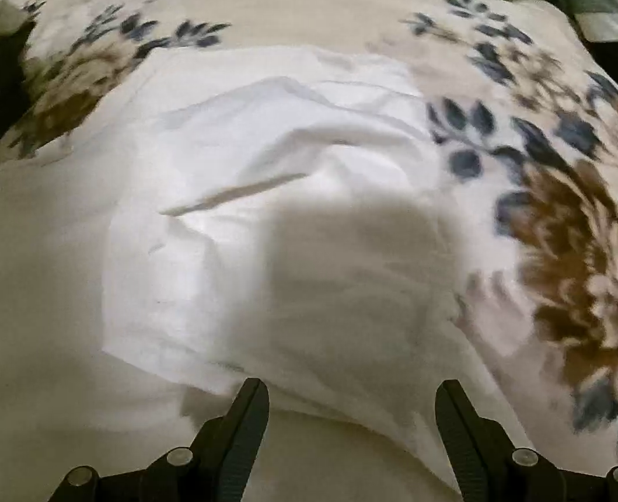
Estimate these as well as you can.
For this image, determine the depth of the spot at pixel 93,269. It's about 152 mm away.
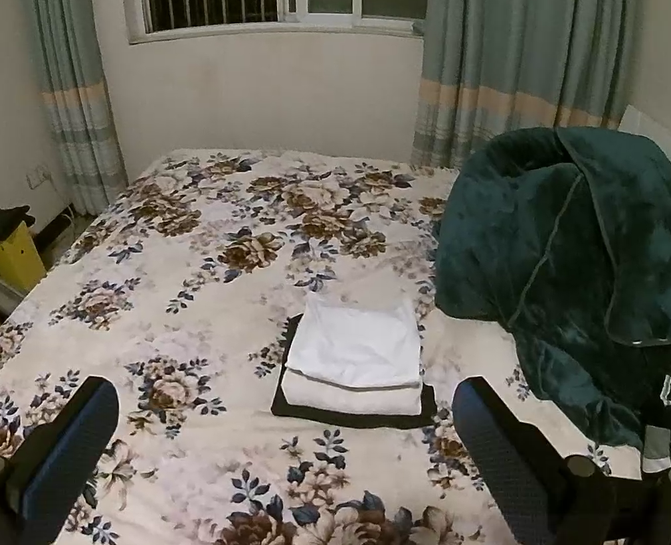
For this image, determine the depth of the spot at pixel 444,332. It's about 787 mm away.
